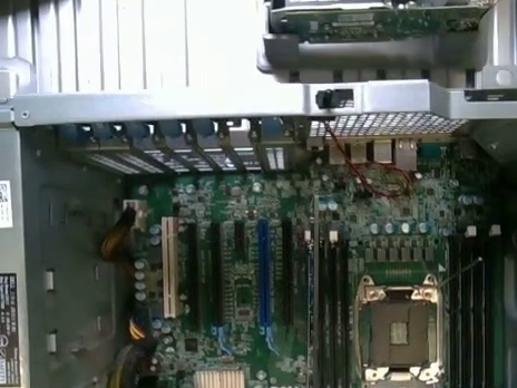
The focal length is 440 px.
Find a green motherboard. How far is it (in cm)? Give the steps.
Pixel: (263, 328)
Opposite edges: (152, 329), (498, 307)
Size in pixels = sqrt((498 - 152)^2 + (329 - 307)^2) = 347 px
Physical size: about 30.3 cm
Depth = focal length * physical size / size in pixels = 440 * 30.3 / 347 = 38.4 cm
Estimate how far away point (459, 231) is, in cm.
37.8
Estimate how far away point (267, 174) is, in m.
0.39
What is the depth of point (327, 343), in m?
0.39
